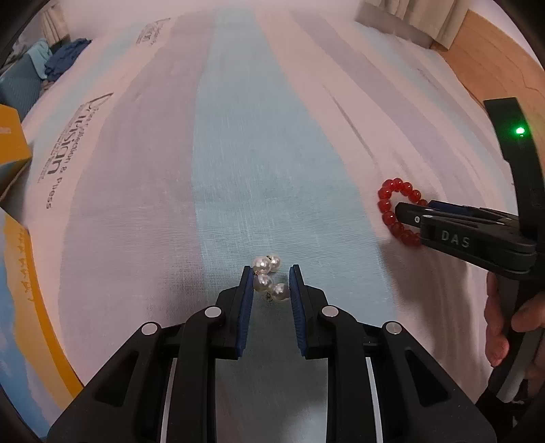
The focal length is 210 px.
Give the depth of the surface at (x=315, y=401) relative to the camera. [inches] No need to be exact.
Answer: Depth: 4 inches.
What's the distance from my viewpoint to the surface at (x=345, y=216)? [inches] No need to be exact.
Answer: That's 7 inches.
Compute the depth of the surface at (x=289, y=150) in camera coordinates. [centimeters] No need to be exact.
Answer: The surface at (x=289, y=150) sits about 20 centimeters away.
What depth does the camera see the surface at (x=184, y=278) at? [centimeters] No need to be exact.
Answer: The depth is 14 centimeters.
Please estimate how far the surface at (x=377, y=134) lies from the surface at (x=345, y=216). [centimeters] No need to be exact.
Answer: 15 centimeters
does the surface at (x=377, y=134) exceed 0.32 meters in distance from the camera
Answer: no
